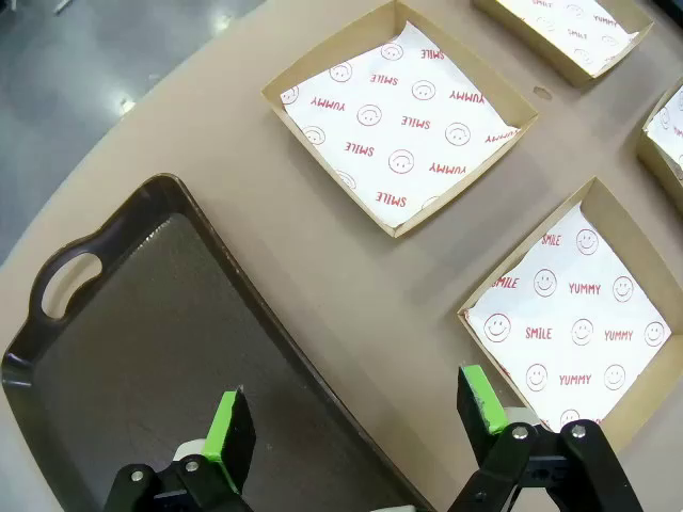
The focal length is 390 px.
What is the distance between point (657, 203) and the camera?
0.223 meters

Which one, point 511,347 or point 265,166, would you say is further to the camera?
point 265,166

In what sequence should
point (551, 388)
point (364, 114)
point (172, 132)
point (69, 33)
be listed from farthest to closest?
1. point (69, 33)
2. point (172, 132)
3. point (364, 114)
4. point (551, 388)

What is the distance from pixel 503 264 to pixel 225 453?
0.190 meters

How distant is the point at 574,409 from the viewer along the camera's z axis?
213 millimetres

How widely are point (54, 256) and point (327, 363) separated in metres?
0.237

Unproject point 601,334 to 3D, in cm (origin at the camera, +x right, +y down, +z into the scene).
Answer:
(17.7, 5.0, 21.8)

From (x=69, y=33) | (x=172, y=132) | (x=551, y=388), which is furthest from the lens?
(x=69, y=33)

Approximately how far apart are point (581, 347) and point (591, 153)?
0.464 feet

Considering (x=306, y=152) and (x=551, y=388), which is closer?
(x=551, y=388)

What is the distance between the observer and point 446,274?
0.240m

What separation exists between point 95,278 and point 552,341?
1.140ft

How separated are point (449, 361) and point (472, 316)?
0.104 feet

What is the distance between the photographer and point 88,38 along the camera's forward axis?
1.257m

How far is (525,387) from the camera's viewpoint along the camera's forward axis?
0.726ft

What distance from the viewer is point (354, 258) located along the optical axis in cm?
25.0

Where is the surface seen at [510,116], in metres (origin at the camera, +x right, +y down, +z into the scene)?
(0.121, -0.103, 0.243)

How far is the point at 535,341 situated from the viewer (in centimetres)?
22.5

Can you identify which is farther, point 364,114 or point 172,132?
point 172,132

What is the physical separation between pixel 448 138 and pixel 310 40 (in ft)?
0.476

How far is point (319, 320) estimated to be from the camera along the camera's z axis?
247 mm

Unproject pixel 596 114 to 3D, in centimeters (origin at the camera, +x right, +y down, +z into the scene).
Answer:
(20.0, -11.5, 24.1)

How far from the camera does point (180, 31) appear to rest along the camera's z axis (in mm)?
1151
